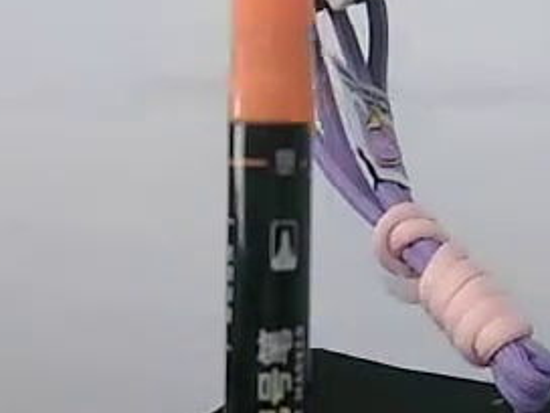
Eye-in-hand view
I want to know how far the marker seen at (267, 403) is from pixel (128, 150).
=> about 69.1 centimeters
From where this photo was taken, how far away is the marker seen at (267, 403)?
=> about 11.8 centimeters
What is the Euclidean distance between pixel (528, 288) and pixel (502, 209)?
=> about 5.7 centimeters
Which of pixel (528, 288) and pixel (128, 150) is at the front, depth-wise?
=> pixel (528, 288)
